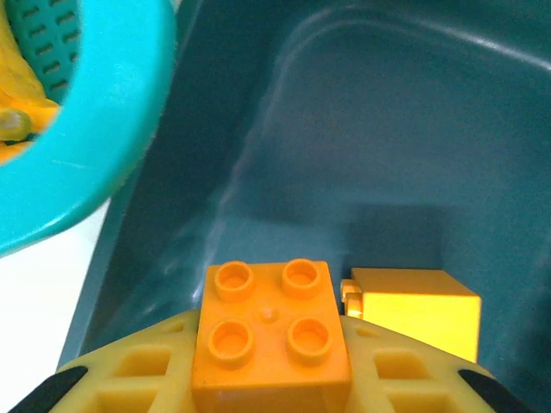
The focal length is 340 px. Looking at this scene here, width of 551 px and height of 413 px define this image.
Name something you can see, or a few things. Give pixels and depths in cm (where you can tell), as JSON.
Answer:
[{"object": "mesh basket", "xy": [86, 128]}, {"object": "orange brick", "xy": [270, 323], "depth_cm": 6.6}]

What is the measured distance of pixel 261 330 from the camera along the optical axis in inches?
2.53

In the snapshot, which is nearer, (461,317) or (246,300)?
(246,300)

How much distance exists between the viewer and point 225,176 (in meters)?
0.14

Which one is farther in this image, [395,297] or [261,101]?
[261,101]

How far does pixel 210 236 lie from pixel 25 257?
0.324ft

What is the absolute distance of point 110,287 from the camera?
0.10 metres

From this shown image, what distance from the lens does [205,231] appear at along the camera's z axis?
0.15m

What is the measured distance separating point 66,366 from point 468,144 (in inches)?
5.98

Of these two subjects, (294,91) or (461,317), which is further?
(294,91)

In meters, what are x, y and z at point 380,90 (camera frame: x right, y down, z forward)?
(0.046, -0.049, 0.140)

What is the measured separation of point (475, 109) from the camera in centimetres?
13.6

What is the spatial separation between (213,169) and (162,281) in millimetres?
47

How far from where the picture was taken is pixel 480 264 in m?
0.14

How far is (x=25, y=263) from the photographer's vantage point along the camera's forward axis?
0.552 ft

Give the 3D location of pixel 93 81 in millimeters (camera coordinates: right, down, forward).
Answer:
(-25, -18, 48)

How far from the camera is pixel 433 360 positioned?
2.56 inches

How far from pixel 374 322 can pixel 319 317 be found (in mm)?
58
